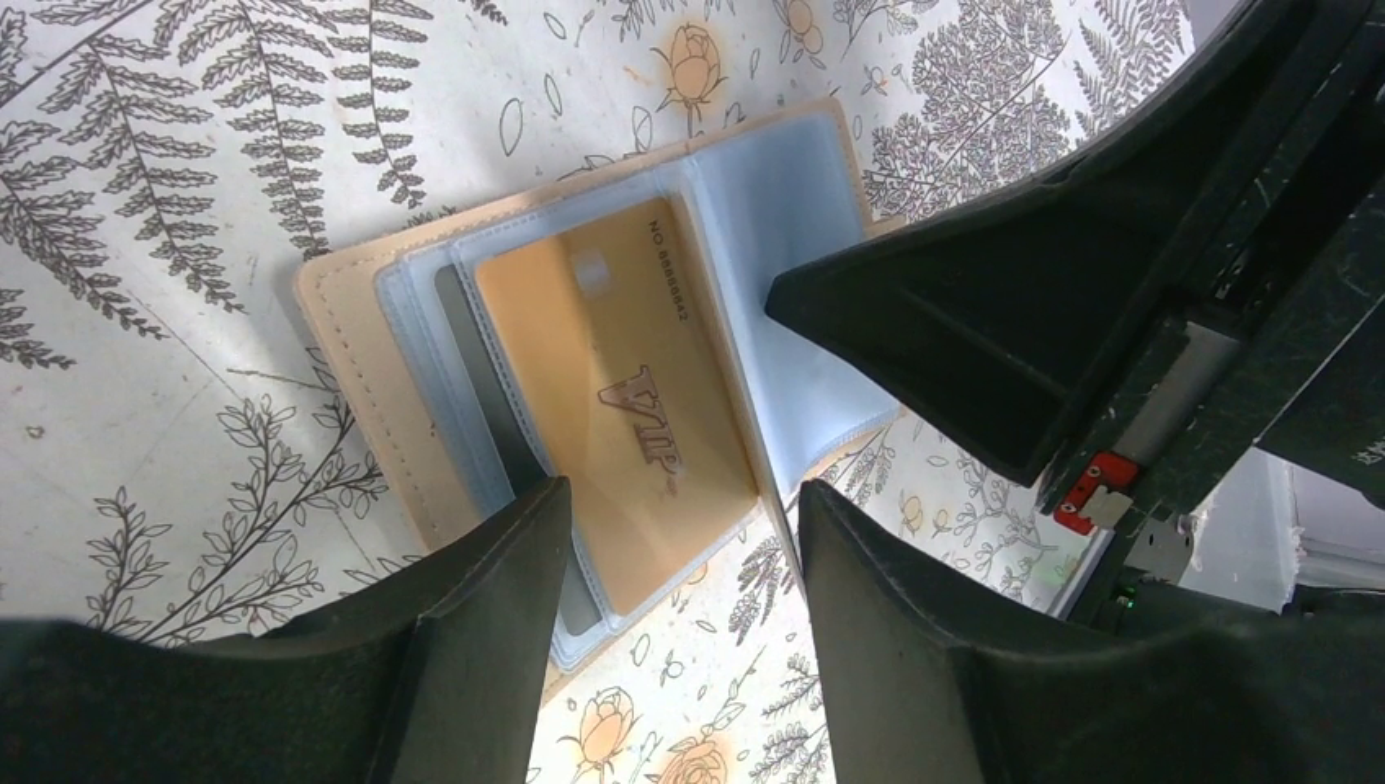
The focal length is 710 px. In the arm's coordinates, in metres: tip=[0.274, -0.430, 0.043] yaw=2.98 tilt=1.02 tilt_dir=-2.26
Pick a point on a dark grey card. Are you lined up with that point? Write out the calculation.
Dark grey card: at (487, 392)
Going straight down, the gripper lands at: (611, 471)
Error right in the picture ≈ -0.031 m
Error up in the picture ≈ 0.020 m
Picture right, in the arm's axes = (cos(yaw), sin(yaw)) = (cos(2.98), sin(2.98)) = (-0.987, 0.161)
Picture up, in the arm's axes = (-sin(yaw), cos(yaw)) = (-0.161, -0.987)
Move = error right × picture right + error up × picture up = -0.031 × (-0.987, 0.161) + 0.020 × (-0.161, -0.987) = (0.027, -0.025) m
Goal = tip + move = (0.274, -0.430) + (0.027, -0.025) = (0.301, -0.455) m
Length of the move = √(0.027² + (-0.025)²) = 0.037 m
Lined up (within 0.02 m)? 0.037 ≥ 0.02, so no
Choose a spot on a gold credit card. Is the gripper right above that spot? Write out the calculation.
Gold credit card: at (629, 384)
Going straight down, the gripper lands at: (611, 471)
Error right in the picture ≈ 0.005 m
Error up in the picture ≈ 0.021 m
Picture right, in the arm's axes = (cos(yaw), sin(yaw)) = (cos(2.98), sin(2.98)) = (-0.987, 0.161)
Picture up, in the arm's axes = (-sin(yaw), cos(yaw)) = (-0.161, -0.987)
Move = error right × picture right + error up × picture up = 0.005 × (-0.987, 0.161) + 0.021 × (-0.161, -0.987) = (-0.008, -0.020) m
Goal = tip + move = (0.274, -0.430) + (-0.008, -0.020) = (0.266, -0.450) m
Length of the move = √((-0.008)² + (-0.020)²) = 0.022 m
Lined up (within 0.02 m)? 0.022 ≥ 0.02, so no
